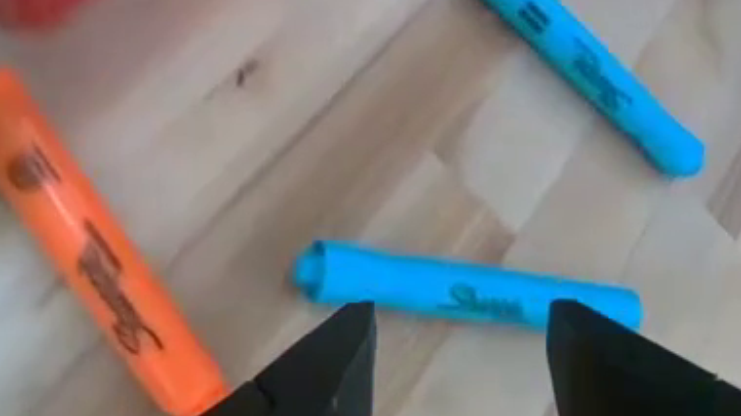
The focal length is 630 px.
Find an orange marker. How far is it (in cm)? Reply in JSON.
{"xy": [4, 129], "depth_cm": 14.5}
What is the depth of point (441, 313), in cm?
19.2
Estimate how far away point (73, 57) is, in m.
0.172
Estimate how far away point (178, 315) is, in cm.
15.5
